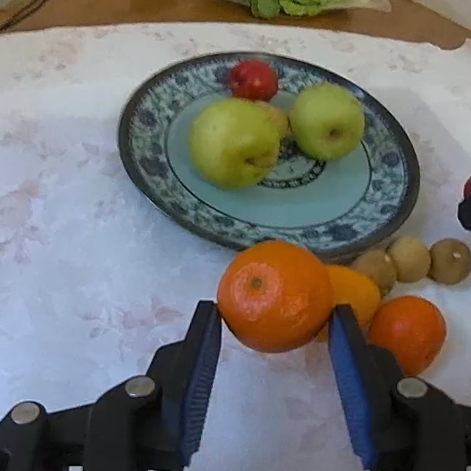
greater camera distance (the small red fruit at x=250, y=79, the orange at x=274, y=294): The small red fruit.
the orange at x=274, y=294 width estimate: 3.4 centimeters.
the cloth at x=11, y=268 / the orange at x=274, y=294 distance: 13.0 centimeters.
